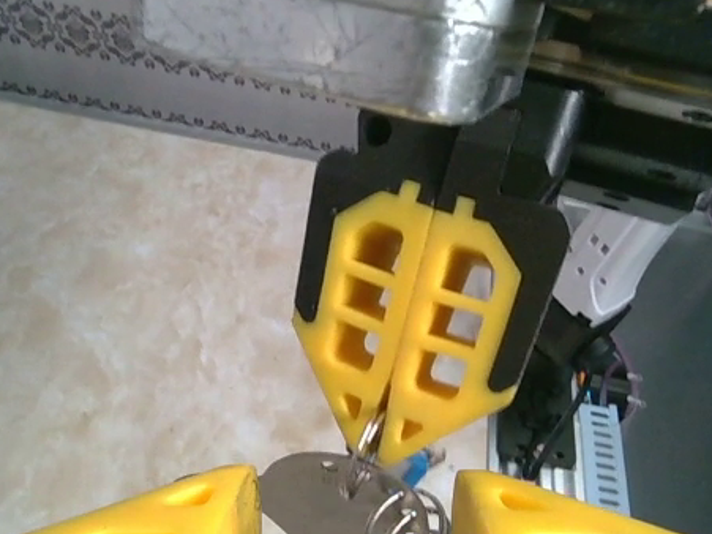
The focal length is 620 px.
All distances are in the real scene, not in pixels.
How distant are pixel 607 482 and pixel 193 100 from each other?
2.206 feet

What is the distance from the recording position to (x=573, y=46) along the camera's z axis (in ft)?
0.381

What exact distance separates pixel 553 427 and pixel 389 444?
0.487 m

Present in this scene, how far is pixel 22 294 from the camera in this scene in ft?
2.015

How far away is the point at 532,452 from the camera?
563 millimetres

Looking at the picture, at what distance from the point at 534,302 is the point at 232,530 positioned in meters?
0.071

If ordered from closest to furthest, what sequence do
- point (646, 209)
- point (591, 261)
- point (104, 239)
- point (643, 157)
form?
point (643, 157) < point (646, 209) < point (591, 261) < point (104, 239)

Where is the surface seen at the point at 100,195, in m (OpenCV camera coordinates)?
(-0.293, -0.082, 0.709)

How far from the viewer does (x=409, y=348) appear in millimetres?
132

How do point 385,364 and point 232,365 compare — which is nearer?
point 385,364

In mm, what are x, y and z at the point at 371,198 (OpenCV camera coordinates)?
(3, -14, 127)

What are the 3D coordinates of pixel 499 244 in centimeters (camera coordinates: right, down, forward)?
(2.7, -0.4, 11.9)

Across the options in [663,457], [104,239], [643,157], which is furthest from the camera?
[104,239]

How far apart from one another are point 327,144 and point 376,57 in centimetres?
81.4

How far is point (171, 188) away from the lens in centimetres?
72.7

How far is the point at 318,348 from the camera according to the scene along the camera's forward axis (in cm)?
14.1

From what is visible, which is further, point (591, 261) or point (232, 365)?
point (232, 365)

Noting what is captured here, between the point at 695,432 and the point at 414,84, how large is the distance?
26.00 inches

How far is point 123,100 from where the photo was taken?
2.802 ft

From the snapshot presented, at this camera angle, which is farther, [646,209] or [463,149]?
[646,209]

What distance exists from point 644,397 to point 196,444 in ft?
1.443

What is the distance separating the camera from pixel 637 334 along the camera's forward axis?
67.1cm

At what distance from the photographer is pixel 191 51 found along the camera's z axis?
6.7 centimetres
